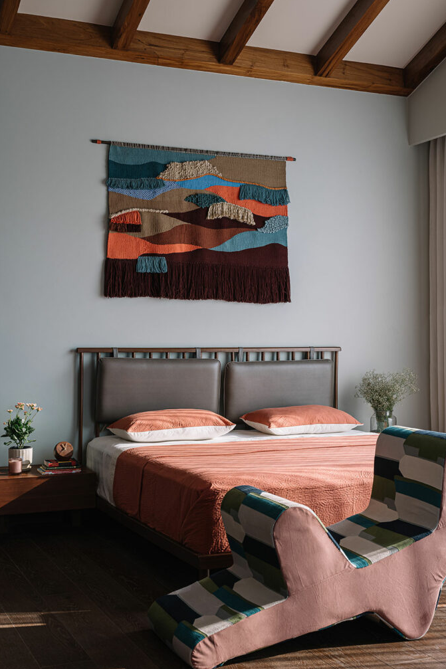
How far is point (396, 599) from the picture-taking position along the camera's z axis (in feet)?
8.66

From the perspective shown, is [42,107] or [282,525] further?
[42,107]

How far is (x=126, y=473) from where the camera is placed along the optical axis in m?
3.86

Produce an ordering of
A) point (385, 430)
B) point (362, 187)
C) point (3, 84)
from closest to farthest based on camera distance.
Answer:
point (385, 430)
point (3, 84)
point (362, 187)

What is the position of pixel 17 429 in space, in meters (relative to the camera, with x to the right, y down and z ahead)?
(-1.22, 0.56, 4.29)

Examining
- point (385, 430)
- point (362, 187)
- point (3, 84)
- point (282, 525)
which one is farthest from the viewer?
point (362, 187)

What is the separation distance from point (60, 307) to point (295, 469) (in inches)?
81.1

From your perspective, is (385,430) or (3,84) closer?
(385,430)

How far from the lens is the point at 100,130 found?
4862 mm

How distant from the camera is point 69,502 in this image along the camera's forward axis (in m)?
4.21

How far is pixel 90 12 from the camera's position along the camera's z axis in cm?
468

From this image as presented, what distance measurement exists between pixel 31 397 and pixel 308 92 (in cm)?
305

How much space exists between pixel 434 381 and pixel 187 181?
2.52 meters

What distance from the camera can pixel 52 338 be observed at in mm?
4665

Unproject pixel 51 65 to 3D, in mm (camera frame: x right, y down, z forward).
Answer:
(-1106, -1734, 4730)

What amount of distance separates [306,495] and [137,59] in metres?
3.26

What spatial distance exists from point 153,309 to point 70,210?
85 centimetres

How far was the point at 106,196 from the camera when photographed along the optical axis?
4.87m

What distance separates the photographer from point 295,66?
212 inches

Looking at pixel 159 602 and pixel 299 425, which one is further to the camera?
pixel 299 425

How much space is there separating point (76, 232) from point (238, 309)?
1268mm

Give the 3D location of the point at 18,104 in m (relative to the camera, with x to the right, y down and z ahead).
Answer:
(-1.29, -1.46, 4.64)

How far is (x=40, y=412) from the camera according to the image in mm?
4607
